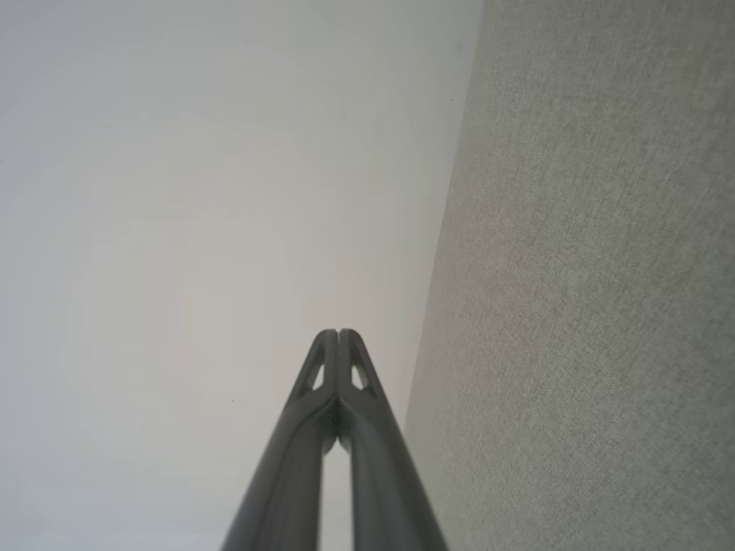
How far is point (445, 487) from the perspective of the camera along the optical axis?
358 millimetres

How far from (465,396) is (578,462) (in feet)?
0.427

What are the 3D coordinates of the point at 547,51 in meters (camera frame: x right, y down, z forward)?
(0.098, -0.123, 0.212)

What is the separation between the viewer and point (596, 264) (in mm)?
173

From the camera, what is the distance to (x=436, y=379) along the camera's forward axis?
39.3 cm

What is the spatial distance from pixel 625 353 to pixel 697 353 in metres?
0.028

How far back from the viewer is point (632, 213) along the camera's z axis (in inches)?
6.10

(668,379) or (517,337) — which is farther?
(517,337)

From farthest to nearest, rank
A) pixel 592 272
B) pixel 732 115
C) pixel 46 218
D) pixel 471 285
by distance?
1. pixel 46 218
2. pixel 471 285
3. pixel 592 272
4. pixel 732 115

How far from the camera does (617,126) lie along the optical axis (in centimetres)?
16.2

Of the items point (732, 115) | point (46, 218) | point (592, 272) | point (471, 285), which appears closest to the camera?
point (732, 115)

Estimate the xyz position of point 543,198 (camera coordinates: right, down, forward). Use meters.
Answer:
(0.095, -0.042, 0.212)

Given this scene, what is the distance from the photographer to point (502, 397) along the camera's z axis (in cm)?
25.0

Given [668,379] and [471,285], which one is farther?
[471,285]

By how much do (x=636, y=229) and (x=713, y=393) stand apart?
0.203 feet

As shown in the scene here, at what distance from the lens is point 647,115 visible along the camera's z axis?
148 mm

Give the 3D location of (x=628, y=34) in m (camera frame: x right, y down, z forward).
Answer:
(0.105, -0.097, 0.155)

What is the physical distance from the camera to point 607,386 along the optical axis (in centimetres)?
16.7

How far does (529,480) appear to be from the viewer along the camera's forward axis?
223 millimetres

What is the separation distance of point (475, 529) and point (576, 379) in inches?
7.09

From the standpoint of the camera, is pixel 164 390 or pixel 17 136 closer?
pixel 17 136

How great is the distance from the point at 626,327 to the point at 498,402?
0.118 metres

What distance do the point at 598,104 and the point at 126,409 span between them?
0.726 metres
